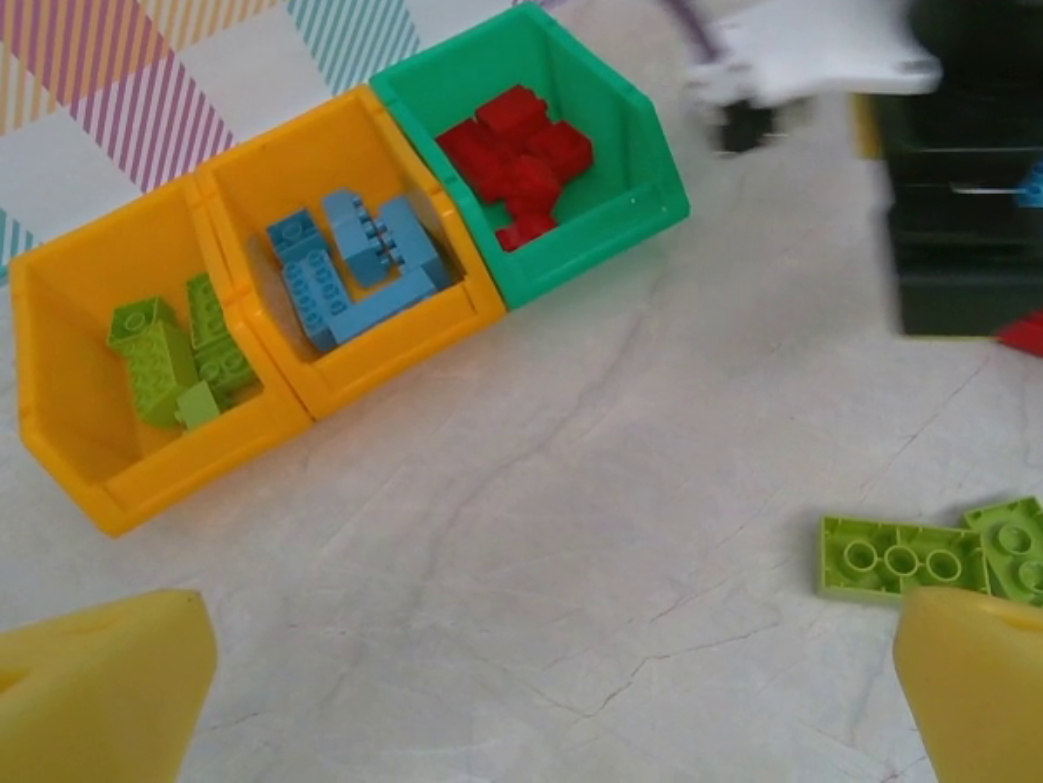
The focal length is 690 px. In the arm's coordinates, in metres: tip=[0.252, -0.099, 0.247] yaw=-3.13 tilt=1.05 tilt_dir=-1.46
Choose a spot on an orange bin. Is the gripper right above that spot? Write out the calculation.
Orange bin: at (346, 145)
Going straight down, the gripper lands at: (651, 756)
Offset right in the image ≈ -0.161 m
Offset up in the image ≈ 0.346 m
Image right, in the arm's axes = (cos(yaw), sin(yaw)) = (cos(-3.13), sin(-3.13)) = (-1.000, -0.012)
Image up, in the arm's axes = (-sin(yaw), cos(yaw)) = (0.012, -1.000)
Move = offset right × image right + offset up × image up = -0.161 × (-1.000, -0.012) + 0.346 × (0.012, -1.000) = (0.165, -0.344) m
Goal = tip + move = (0.252, -0.099) + (0.165, -0.344) = (0.417, -0.443) m
Distance to move = √(0.165² + (-0.344)²) = 0.382 m
Lined up (within 0.02 m)? 0.382 ≥ 0.02, so no
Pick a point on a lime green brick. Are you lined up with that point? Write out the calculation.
Lime green brick: at (161, 356)
Going straight down, the gripper lands at: (651, 756)
Offset right in the image ≈ -0.266 m
Offset up in the image ≈ 0.209 m
Image right, in the arm's axes = (cos(yaw), sin(yaw)) = (cos(-3.13), sin(-3.13)) = (-1.000, -0.012)
Image up, in the arm's axes = (-sin(yaw), cos(yaw)) = (0.012, -1.000)
Move = offset right × image right + offset up × image up = -0.266 × (-1.000, -0.012) + 0.209 × (0.012, -1.000) = (0.269, -0.206) m
Goal = tip + move = (0.252, -0.099) + (0.269, -0.206) = (0.521, -0.305) m
Distance to move = √(0.269² + (-0.206)²) = 0.339 m
Lined up (within 0.02 m)? 0.339 ≥ 0.02, so no
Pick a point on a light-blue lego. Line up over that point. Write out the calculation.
Light-blue lego: at (316, 286)
Going straight down, the gripper lands at: (651, 756)
Offset right in the image ≈ -0.181 m
Offset up in the image ≈ 0.256 m
Image right, in the arm's axes = (cos(yaw), sin(yaw)) = (cos(-3.13), sin(-3.13)) = (-1.000, -0.012)
Image up, in the arm's axes = (-sin(yaw), cos(yaw)) = (0.012, -1.000)
Move = offset right × image right + offset up × image up = -0.181 × (-1.000, -0.012) + 0.256 × (0.012, -1.000) = (0.184, -0.254) m
Goal = tip + move = (0.252, -0.099) + (0.184, -0.254) = (0.436, -0.353) m
Distance to move = √(0.184² + (-0.254)²) = 0.314 m
Lined up before the move (within 0.02 m)? 0.314 ≥ 0.02, so no
